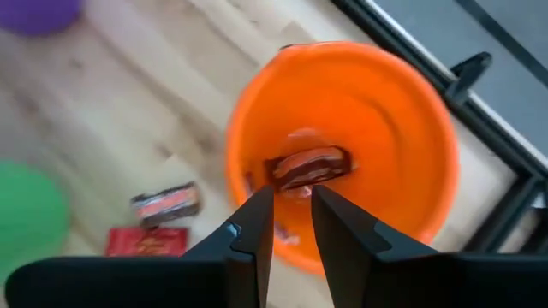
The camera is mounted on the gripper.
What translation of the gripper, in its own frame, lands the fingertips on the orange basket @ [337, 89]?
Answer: 4.7 cm to the right; 2.1 cm up; 15.8 cm forward.
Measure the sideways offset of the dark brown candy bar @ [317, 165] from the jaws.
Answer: 3.6 cm to the right.
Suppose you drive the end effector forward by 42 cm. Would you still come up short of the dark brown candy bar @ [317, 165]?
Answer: No.
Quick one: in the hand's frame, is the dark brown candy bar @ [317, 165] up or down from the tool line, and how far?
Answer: 6.3 cm down.
